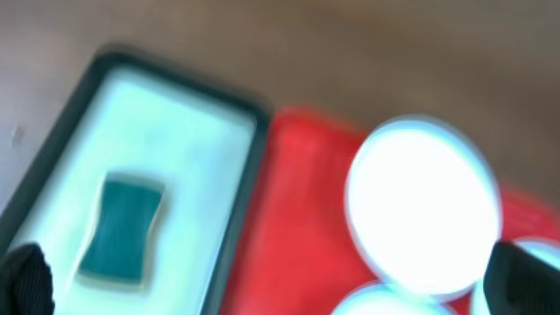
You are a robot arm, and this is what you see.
If the green sponge were pushed a little toward the left edge of the frame, would it get farther from the centre?
Options: no | yes
Answer: yes
If you push the green sponge sideways from its left side, as seen from the camera, does it move toward the gripper or away from the gripper?
Options: away from the gripper | toward the gripper
Answer: toward the gripper
